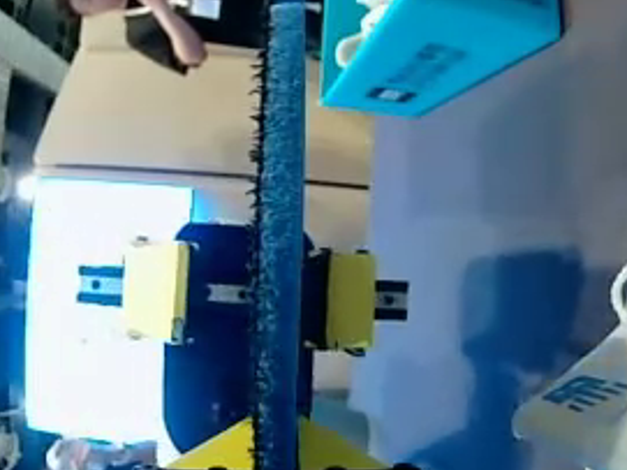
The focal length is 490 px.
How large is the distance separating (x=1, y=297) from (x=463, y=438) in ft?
21.649

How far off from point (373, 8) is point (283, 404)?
54.3 centimetres

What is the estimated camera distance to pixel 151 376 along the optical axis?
1.776m

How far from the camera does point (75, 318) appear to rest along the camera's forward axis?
172.5cm

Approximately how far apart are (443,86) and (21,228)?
6.560 m

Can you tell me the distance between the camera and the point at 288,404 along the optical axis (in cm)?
7.7

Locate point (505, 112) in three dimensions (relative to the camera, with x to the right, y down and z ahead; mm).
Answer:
(188, -119, 439)

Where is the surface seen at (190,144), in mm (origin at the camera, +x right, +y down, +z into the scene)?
(-498, -371, 1924)

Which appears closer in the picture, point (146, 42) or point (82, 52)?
point (146, 42)

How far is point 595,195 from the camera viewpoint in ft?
1.008

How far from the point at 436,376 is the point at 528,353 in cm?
19.3

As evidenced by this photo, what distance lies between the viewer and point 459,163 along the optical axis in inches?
21.27

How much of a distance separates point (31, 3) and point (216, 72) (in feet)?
15.868

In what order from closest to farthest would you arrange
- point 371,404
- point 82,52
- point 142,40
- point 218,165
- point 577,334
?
point 577,334 < point 371,404 < point 142,40 < point 218,165 < point 82,52

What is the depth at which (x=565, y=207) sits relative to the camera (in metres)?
0.342

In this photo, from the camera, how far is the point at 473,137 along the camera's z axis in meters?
0.505

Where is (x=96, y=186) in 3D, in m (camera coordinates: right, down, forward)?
(-0.859, -0.196, 1.790)

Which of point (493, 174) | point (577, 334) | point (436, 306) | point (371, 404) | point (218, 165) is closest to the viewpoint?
point (577, 334)

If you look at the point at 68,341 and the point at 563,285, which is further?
the point at 68,341

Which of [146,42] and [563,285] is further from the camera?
[146,42]

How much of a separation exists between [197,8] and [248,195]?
76.7 centimetres

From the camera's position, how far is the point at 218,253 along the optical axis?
0.209 metres

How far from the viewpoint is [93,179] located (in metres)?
1.809
